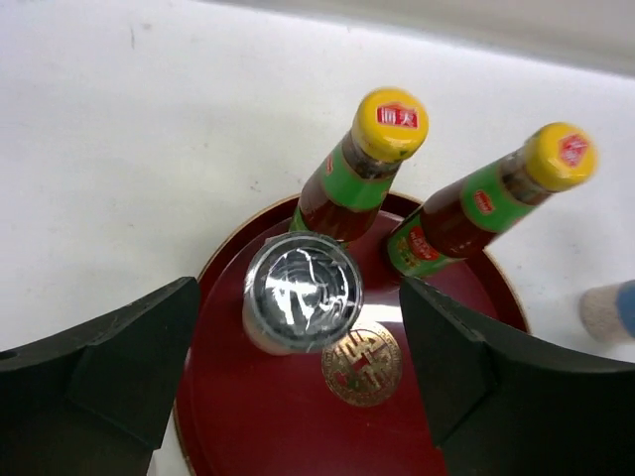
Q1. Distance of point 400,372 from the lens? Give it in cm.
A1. Approx. 33.0 cm

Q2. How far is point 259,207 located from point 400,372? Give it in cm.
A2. Approx. 19.0 cm

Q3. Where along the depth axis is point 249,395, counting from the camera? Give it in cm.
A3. Approx. 30.3 cm

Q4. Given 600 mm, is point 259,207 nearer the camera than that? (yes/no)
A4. Yes

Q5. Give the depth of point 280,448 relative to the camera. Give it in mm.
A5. Approx. 296 mm

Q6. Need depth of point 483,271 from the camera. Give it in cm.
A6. Approx. 36.0 cm

